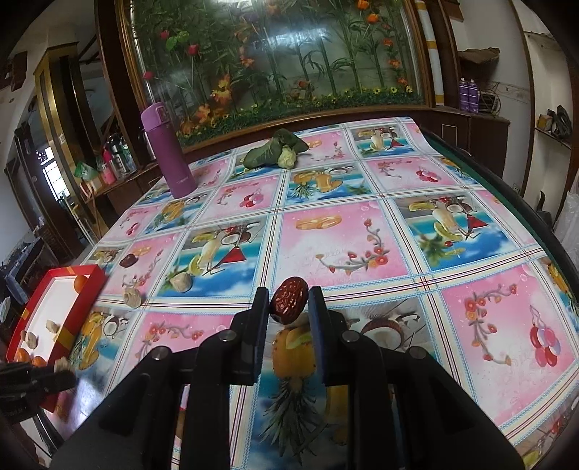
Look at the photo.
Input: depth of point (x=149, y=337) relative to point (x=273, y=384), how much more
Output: 50 millimetres.
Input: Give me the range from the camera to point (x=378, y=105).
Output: 1056 millimetres.
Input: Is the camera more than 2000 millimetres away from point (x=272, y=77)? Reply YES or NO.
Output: NO.
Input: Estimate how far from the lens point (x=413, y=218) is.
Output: 229 millimetres.
